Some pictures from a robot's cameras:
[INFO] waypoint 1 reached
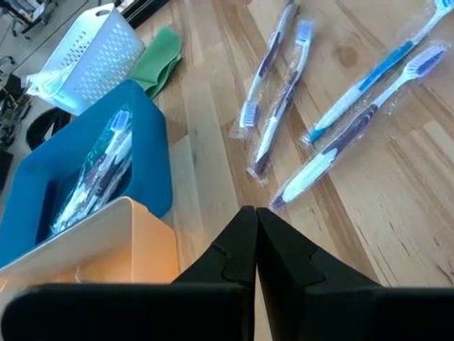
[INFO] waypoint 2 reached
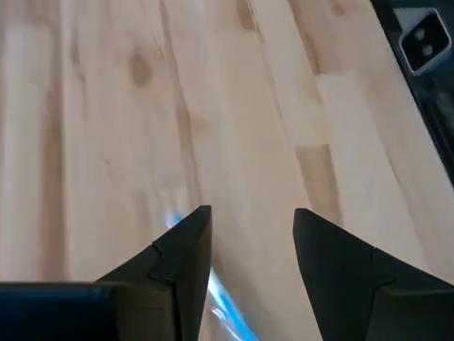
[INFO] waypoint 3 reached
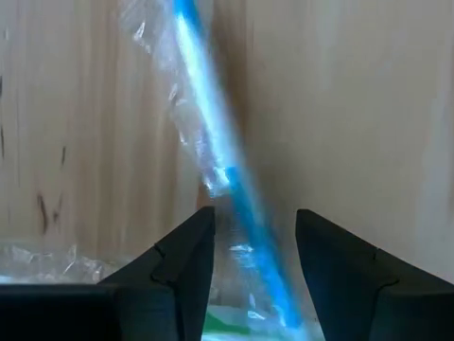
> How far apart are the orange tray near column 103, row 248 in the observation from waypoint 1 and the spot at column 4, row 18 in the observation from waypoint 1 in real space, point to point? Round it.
Somewhere around 21 feet.
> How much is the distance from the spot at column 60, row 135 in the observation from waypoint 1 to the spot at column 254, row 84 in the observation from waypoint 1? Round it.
~1 foot
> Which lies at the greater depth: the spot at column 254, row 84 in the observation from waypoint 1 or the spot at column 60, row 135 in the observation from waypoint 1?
Farther: the spot at column 60, row 135 in the observation from waypoint 1
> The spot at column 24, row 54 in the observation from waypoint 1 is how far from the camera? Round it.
Roughly 16 feet.
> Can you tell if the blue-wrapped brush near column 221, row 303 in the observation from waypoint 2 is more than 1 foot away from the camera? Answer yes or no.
no
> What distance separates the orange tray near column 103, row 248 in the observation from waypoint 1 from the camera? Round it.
Roughly 1 foot from the viewpoint.
